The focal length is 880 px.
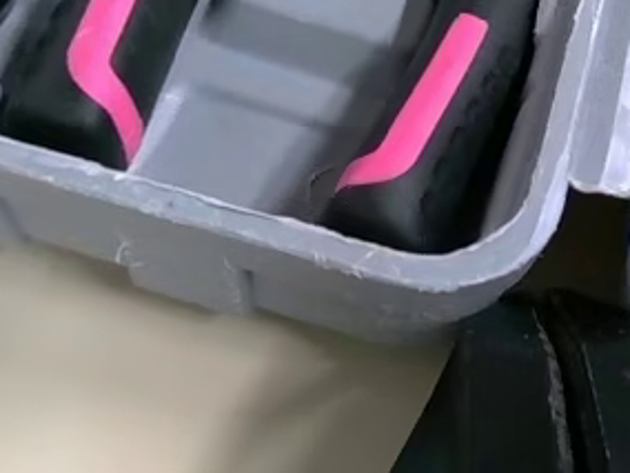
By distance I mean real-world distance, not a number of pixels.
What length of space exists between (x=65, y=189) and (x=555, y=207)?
43 mm

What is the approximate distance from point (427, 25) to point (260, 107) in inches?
0.89

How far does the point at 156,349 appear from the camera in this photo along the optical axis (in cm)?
9.9

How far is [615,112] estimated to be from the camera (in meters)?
0.086

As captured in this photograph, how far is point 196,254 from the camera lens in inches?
3.18

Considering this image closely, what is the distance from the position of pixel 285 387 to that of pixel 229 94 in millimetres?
37

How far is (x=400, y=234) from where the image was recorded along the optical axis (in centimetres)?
8.4

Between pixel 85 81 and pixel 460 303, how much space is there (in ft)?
0.137

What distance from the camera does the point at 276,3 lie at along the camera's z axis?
4.26 inches

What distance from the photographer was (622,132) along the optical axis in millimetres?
85

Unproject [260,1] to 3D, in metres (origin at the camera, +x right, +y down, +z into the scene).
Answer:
(-0.006, -0.029, 0.108)

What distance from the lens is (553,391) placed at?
2.77 inches

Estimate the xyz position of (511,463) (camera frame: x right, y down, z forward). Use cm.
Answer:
(1.4, 1.6, 6.2)

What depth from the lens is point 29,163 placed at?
7.8 centimetres

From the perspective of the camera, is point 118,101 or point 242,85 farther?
point 242,85

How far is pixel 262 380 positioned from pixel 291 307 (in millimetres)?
14

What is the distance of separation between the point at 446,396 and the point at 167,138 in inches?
1.94

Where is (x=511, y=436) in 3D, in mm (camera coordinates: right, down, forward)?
(15, 15, 64)

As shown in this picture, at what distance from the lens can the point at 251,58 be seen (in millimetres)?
111
